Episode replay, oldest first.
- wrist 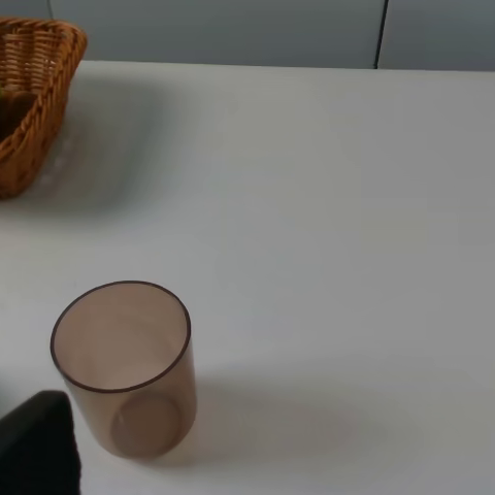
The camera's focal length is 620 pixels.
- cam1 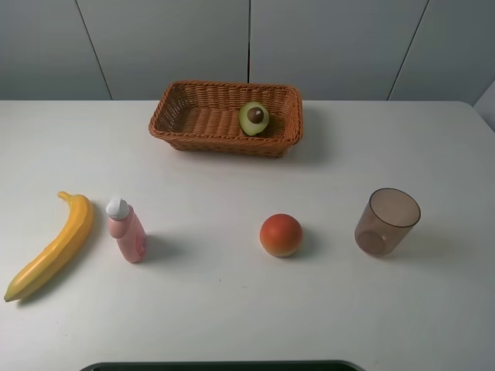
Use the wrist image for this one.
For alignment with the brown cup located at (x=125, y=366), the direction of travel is left.
